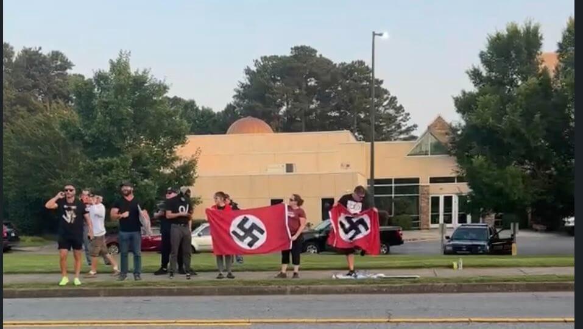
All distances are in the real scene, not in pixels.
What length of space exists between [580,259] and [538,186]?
2437cm

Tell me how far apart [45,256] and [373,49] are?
18934mm

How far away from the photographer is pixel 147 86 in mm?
35250

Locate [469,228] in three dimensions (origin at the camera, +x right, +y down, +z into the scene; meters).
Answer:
(6.66, 2.40, 25.88)

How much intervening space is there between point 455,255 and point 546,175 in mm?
6271

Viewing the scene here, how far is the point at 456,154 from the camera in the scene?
30.6 m

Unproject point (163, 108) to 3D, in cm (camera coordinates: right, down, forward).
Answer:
(-658, -290, 3566)

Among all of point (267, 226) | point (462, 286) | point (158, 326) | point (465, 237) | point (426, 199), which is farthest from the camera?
point (426, 199)

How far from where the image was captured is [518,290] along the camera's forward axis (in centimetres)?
1175

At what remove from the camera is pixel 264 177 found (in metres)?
44.4

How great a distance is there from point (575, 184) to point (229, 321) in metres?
5.57

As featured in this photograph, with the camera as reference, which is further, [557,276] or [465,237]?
[465,237]

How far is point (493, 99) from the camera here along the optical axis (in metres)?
27.8

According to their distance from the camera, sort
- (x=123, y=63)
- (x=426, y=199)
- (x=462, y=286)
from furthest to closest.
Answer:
(x=426, y=199)
(x=123, y=63)
(x=462, y=286)

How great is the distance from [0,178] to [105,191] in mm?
29155

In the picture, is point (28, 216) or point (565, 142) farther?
point (28, 216)

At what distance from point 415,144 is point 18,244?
2704cm

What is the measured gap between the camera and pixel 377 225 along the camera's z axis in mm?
14039

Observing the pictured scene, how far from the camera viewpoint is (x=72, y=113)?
38.5 m

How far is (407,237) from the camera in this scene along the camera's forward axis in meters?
40.2

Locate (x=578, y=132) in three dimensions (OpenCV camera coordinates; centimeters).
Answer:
(175, -20, 423)

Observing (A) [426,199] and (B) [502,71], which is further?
(A) [426,199]

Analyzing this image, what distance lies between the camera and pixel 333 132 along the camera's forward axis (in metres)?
47.8
